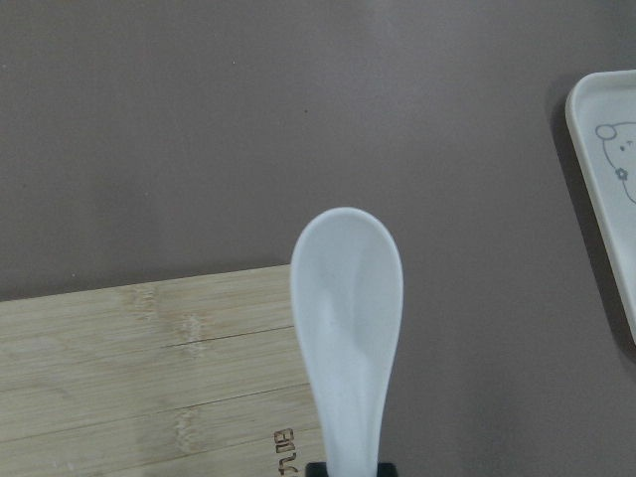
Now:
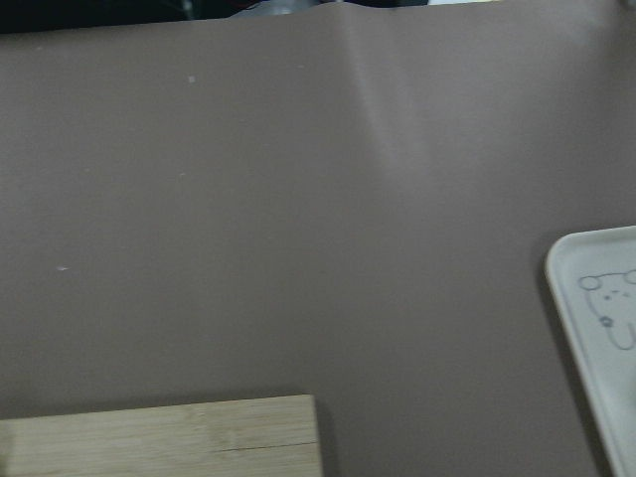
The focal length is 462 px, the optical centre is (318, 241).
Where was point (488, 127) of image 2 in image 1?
out of view
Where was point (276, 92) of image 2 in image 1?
out of view
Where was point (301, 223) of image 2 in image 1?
[266, 44]
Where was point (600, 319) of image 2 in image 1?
[616, 171]
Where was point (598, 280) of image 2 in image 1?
[614, 129]
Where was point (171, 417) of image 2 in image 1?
[99, 304]
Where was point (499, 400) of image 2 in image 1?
[517, 265]
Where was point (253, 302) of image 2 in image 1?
[207, 149]
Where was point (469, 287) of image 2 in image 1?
[479, 134]
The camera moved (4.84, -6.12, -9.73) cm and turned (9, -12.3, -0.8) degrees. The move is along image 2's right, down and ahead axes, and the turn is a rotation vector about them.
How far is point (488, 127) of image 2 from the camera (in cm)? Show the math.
Same point in image 1: out of view, so can't triangulate
Depth by eye: about 44.2 cm
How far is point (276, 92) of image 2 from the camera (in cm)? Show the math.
Same point in image 1: out of view, so can't triangulate
Depth by eye: about 45.4 cm
